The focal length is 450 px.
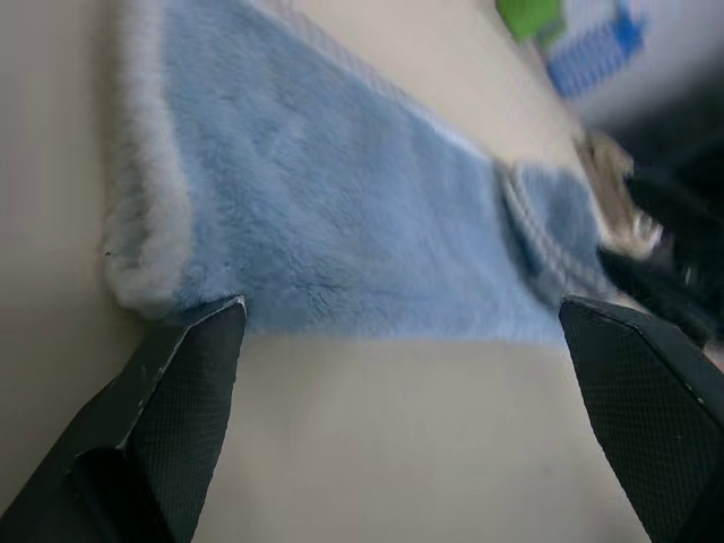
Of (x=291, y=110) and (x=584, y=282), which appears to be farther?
(x=584, y=282)

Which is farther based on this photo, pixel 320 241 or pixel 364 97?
pixel 364 97

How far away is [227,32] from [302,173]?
47mm

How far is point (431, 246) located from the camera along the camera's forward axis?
0.591 ft

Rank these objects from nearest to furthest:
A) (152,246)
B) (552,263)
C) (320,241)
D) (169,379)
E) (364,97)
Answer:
1. (169,379)
2. (152,246)
3. (320,241)
4. (364,97)
5. (552,263)

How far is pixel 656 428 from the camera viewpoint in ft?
0.218

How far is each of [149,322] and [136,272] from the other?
0.010 m

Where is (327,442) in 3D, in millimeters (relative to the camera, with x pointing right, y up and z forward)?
(-9, -43, 113)

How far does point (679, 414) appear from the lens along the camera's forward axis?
6.2 cm

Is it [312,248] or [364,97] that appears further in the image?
[364,97]

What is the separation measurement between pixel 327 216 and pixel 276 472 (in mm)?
67

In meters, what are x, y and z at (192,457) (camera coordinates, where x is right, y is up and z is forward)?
(-0.027, -0.029, 0.070)

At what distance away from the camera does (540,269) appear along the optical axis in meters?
0.251

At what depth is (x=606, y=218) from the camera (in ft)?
1.982

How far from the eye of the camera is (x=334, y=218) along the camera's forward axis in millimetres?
130

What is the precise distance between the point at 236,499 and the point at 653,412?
0.077 meters

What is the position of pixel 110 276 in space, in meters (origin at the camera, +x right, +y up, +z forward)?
(-0.049, -0.001, 0.087)

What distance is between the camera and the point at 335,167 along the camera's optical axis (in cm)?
14.5

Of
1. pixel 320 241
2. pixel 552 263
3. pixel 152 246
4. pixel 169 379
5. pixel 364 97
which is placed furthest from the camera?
pixel 552 263

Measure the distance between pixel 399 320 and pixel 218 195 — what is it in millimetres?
72

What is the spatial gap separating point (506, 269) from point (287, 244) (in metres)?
0.156

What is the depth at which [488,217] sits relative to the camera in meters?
0.243

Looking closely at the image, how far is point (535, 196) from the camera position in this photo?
0.918 ft
